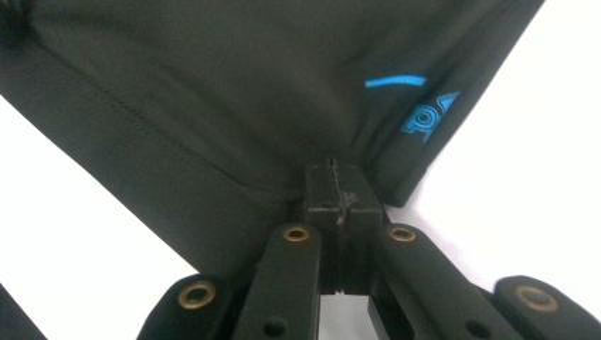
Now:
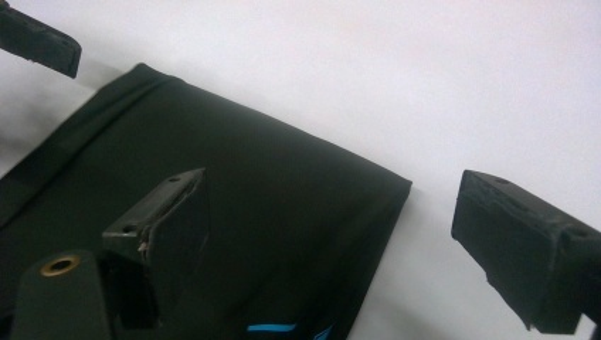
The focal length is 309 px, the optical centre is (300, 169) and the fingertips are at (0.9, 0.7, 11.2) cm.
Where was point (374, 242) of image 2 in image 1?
[525, 2]
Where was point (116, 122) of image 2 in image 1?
out of view
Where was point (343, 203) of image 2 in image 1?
out of view
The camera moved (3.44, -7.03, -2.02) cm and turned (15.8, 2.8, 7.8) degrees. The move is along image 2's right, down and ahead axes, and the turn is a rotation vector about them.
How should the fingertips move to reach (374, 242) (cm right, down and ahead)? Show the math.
Match in image 1: (525, 2)
Lens distortion: small
Without the rotation = (525, 2) rotated by (-15.8, -2.8, -7.8) degrees = (465, 80)
Parallax in y = 80 - 242 = -162 px
Pixels from centre = 80 - 169 = -89 px
Depth = (focal length * move down - pixels from centre * move ahead) / parallax = (309 * (-7.03) - (-89) * (-2.02)) / (-162) = (-2172.27 - 179.78) / (-162) = -2352.05 / (-162) = 14.5 cm
Right of the camera = (x - centre x) * depth / focal length = (374 - 300) * 14.5 / 309 = 3.5 cm
Down from the camera = (y - centre y) * depth / focal length = (242 - 169) * 14.5 / 309 = 3.4 cm
From the fingertips = (right, down, depth) - fingertips = (3.5, 3.4, 14.5) - (0.9, 0.7, 11.2) = (2.6, 2.7, 3.3) cm
Between the fingers? no
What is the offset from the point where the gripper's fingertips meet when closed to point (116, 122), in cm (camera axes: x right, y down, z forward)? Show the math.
Match in image 1: out of view, so can't triangulate
Depth ≈ 17.9 cm
Right of the camera = (x - centre x) * depth / focal length = (116 - 300) * 17.9 / 309 = -10.7 cm
Down from the camera = (y - centre y) * depth / focal length = (122 - 169) * 17.9 / 309 = -2.7 cm
From the fingertips = (right, down, depth) - fingertips = (-10.7, -2.7, 17.9) - (0.9, 0.7, 11.2) = (-11.6, -3.4, 6.7) cm
Between the fingers? no
